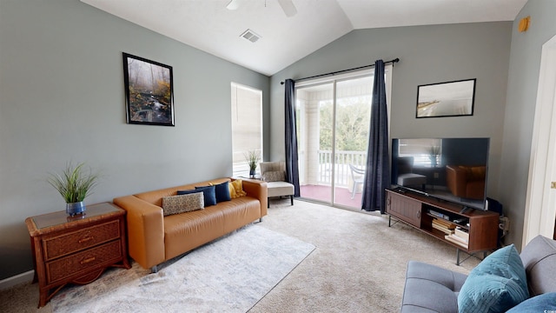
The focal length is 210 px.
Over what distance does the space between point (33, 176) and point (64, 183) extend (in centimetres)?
22

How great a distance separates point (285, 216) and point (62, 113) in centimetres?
302

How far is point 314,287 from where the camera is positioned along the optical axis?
73.0 inches

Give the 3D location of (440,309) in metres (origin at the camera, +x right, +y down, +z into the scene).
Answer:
(0.86, 0.81, 1.11)

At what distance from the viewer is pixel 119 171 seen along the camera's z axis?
2.46m

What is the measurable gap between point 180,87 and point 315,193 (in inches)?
135

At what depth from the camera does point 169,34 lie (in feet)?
9.21

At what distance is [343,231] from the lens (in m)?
2.93

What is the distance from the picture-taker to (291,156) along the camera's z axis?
4340mm

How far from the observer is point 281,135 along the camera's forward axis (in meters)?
4.56

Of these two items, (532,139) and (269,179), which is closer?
(532,139)

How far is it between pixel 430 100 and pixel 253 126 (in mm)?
3024

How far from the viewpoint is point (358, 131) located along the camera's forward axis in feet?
14.7

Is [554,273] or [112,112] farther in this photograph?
[112,112]

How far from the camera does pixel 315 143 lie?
534cm

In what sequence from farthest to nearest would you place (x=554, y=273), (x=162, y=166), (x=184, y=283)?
(x=162, y=166)
(x=184, y=283)
(x=554, y=273)

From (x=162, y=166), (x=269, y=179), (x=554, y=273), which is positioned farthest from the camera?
(x=269, y=179)

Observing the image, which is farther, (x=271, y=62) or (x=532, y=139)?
(x=271, y=62)

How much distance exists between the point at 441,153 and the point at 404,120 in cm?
86

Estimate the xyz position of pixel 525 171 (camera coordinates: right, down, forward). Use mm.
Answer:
(2453, 151, 2082)

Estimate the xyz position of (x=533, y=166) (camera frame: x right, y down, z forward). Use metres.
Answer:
(2.38, 0.09, 1.95)

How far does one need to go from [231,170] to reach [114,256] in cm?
210

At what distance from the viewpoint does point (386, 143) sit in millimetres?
3248
